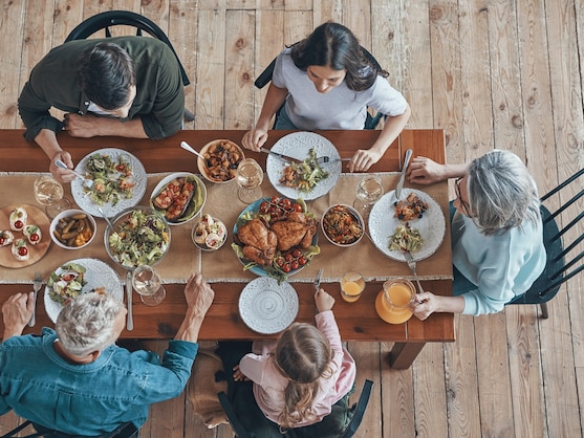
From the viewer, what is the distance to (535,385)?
291 centimetres

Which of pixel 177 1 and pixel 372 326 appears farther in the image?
pixel 177 1

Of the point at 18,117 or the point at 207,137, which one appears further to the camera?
the point at 18,117

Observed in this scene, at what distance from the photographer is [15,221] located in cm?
201

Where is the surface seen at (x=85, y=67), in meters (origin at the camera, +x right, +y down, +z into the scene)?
(-0.69, -0.50, 1.82)

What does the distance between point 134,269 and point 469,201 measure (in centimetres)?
119

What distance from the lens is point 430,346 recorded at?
297cm

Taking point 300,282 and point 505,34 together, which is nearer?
point 300,282

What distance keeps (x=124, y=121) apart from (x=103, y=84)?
0.31 meters

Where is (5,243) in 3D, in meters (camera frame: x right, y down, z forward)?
(-1.04, 0.09, 1.99)

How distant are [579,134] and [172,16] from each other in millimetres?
2535

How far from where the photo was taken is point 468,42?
11.2ft

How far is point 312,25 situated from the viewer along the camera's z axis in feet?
11.2

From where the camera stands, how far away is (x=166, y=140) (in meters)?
2.17

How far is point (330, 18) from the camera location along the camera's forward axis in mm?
3411

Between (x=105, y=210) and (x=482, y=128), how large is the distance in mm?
2263

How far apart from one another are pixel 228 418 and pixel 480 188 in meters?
1.25

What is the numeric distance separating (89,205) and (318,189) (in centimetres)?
86

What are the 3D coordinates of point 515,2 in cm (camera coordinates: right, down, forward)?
(138, -134, 346)

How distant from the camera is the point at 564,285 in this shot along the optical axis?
9.95 ft

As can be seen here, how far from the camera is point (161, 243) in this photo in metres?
1.99
